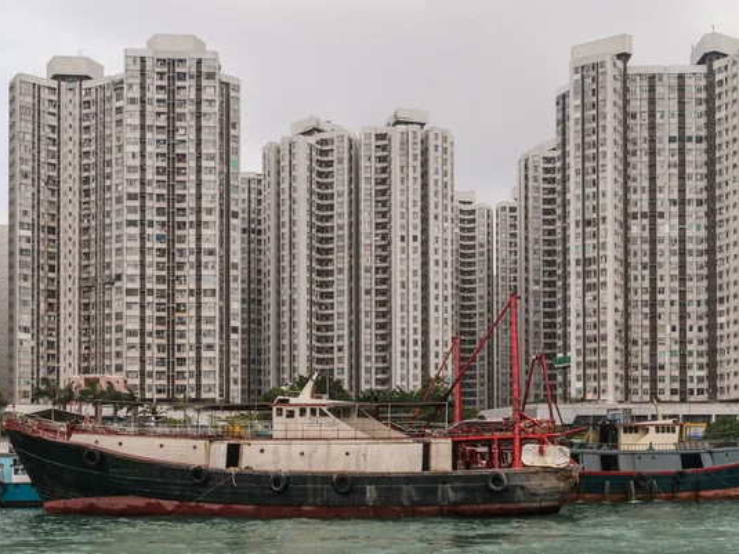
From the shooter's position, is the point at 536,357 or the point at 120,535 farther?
the point at 536,357

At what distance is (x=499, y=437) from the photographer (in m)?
51.7

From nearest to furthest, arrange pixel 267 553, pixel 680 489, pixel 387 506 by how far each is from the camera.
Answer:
pixel 267 553 → pixel 387 506 → pixel 680 489

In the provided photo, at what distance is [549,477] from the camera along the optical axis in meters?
51.3

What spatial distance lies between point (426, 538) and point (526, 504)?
26.2 feet

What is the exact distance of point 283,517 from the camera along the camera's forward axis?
165 feet

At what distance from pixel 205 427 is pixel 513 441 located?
45.4 feet

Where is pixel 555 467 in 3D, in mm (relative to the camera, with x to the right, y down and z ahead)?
(7888, 8066, 51344)

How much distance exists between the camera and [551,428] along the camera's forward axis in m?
53.0

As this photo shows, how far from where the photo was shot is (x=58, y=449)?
51.7 metres

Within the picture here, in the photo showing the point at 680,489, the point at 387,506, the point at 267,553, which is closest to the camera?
the point at 267,553

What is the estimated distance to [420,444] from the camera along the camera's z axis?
5120 cm

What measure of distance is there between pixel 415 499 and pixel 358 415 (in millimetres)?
4494

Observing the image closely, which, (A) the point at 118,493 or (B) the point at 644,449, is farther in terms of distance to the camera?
(B) the point at 644,449

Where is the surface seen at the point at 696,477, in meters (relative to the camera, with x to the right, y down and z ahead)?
(17.36, 10.62, 64.38)

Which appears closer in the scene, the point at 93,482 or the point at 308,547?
the point at 308,547

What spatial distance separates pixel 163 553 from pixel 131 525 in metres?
7.90

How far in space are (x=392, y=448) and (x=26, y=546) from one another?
1564 centimetres

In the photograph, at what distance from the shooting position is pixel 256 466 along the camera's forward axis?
168 feet

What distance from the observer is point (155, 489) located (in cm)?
5075

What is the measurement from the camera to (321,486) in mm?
50461

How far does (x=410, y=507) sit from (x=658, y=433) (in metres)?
21.4

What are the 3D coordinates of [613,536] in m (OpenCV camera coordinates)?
(9.31, 9.90, 46.26)
